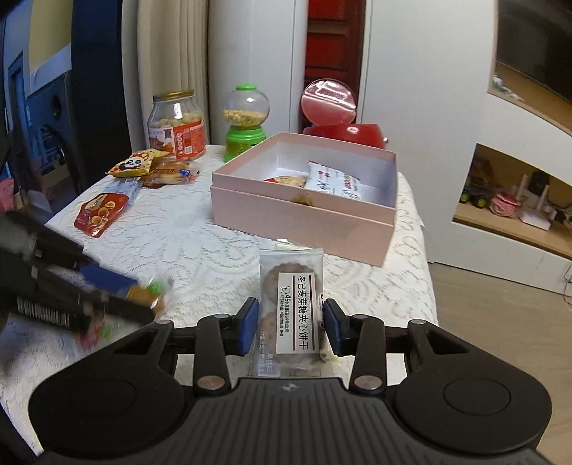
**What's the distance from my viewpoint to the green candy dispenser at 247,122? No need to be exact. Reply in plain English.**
I'd estimate 0.43 m.

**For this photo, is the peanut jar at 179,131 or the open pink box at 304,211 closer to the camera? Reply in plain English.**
That's the open pink box.

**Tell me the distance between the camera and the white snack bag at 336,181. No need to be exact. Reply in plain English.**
The camera is 0.36 m from the white snack bag at 336,181.

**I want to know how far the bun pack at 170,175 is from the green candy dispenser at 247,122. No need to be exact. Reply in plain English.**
~0.16 m

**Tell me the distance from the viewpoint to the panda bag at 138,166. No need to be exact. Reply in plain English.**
0.38 m.

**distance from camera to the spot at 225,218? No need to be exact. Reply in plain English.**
The spot at 225,218 sits about 0.30 m away.

